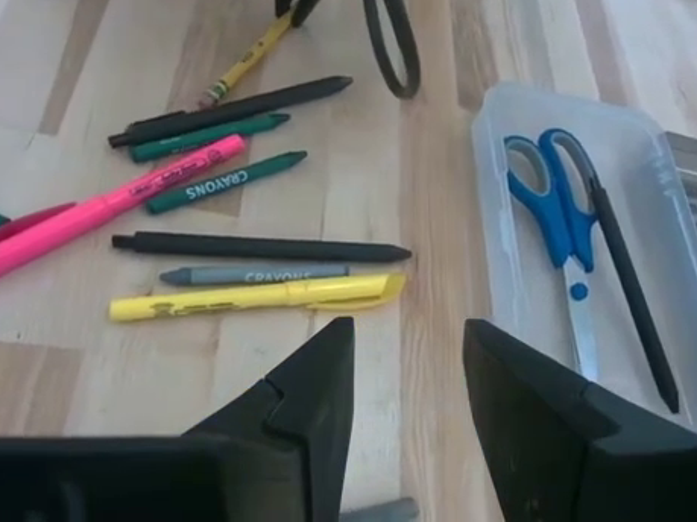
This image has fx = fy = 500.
Input: A hand sweeping in sideways from the left side of the frame would come level with which one first, the yellow highlighter at <351, 293> or the pink highlighter at <9, 246>?
Output: The pink highlighter.
Input: Told to pick the object farther right in the photo, which should the robot choose: the pink highlighter at <9, 246> or the yellow highlighter at <351, 293>?
Output: The yellow highlighter.
